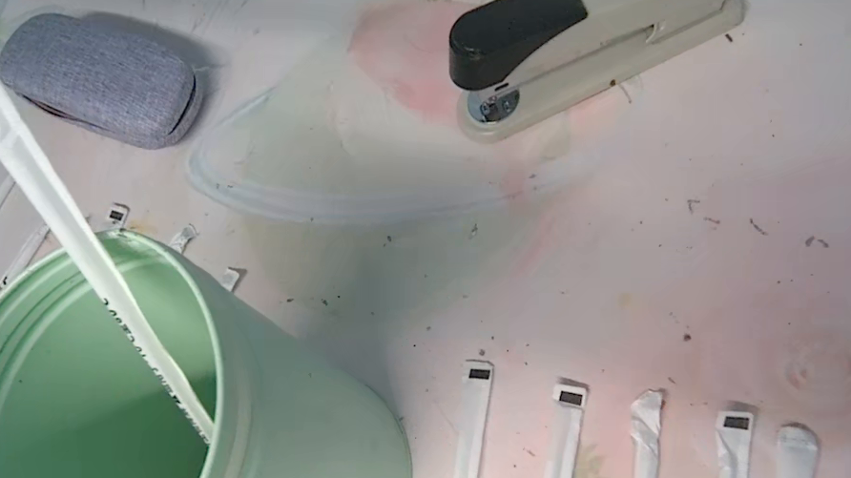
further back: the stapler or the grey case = The grey case.
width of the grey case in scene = 6.8 cm.
